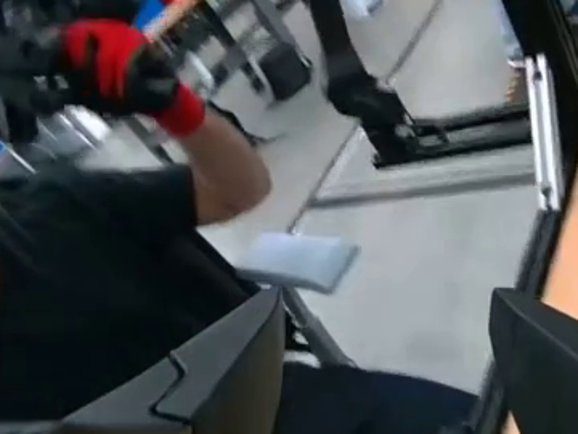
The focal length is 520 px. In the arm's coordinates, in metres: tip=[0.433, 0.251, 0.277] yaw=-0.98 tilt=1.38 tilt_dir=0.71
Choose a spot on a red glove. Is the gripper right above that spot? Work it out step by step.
Red glove: at (116, 60)
Going straight down, the gripper lands: below the image
Offset right in the image ≈ -0.183 m
Offset up in the image ≈ 0.326 m
Image right, in the arm's axes = (cos(yaw), sin(yaw)) = (cos(-0.98), sin(-0.98)) = (0.557, -0.830)
Image up, in the arm's axes = (-sin(yaw), cos(yaw)) = (0.830, 0.557)
Move = offset right × image right + offset up × image up = -0.183 × (0.557, -0.830) + 0.326 × (0.830, 0.557) = (0.169, 0.333) m
Target = tip + move = (0.433, 0.251) + (0.169, 0.333) = (0.602, 0.584) m
Length of the move = √(0.169² + 0.333²) = 0.373 m
Lined up (within 0.02 m)? 0.373 ≥ 0.02, so no
